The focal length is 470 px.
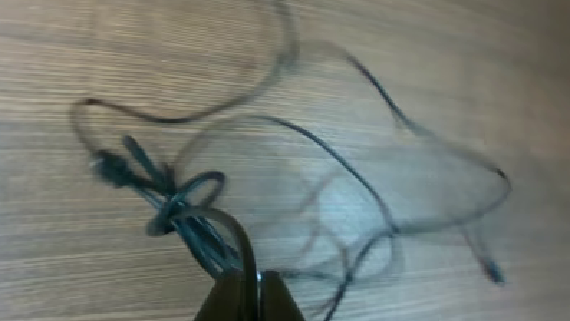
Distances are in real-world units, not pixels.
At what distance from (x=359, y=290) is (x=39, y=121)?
0.942ft

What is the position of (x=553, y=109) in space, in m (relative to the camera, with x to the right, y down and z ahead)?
(0.319, -0.062, 0.570)

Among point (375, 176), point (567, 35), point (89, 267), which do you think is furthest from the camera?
point (567, 35)

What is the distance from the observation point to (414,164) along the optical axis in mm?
447

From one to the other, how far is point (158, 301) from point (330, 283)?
0.478 feet

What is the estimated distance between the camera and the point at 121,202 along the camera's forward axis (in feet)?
1.00

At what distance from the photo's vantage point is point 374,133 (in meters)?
0.42

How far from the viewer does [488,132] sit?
0.51 meters

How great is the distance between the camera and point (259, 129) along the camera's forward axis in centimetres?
35.9

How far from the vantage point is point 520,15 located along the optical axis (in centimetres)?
53.9

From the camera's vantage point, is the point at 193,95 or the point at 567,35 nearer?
the point at 193,95

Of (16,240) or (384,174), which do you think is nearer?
(16,240)

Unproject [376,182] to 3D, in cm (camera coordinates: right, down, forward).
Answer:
(8.1, 1.9, 42.3)

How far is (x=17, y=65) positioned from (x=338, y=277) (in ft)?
0.95

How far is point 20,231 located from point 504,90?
1.593 ft

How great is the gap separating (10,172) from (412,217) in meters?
0.34

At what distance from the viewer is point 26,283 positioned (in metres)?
0.28

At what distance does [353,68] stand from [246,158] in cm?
13.2

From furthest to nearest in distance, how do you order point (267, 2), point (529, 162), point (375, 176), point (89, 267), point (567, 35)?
point (567, 35)
point (529, 162)
point (375, 176)
point (267, 2)
point (89, 267)

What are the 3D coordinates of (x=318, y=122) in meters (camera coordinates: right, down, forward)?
(0.027, -0.032, 0.388)

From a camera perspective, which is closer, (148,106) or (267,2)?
(148,106)

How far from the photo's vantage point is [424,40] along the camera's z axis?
456 mm

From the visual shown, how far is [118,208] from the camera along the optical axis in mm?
303
